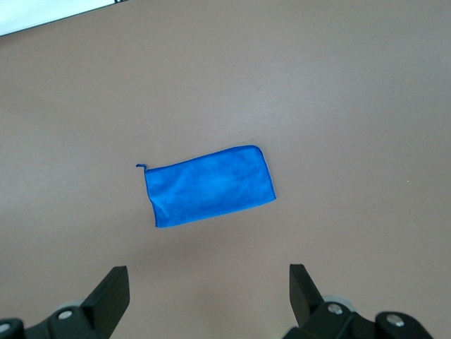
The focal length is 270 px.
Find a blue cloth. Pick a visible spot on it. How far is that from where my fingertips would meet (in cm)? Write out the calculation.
Where the fingertips would meet: at (209, 270), depth ≈ 16.4 cm
Blue cloth: at (224, 181), depth ≈ 65.8 cm
Forward = object depth - fingertip depth = 65.8 - 16.4 = 49.4 cm
Right of the fingertips ≈ 0.4 cm
Down from the fingertips ≈ -3.3 cm
Straight-line distance = sqrt(forward^2 + right^2 + down^2) = sqrt(49.4^2 + 0.4^2 + (-3.3)^2) = 49.5 cm
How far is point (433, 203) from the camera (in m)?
0.650
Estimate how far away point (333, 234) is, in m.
0.661
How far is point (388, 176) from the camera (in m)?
0.648
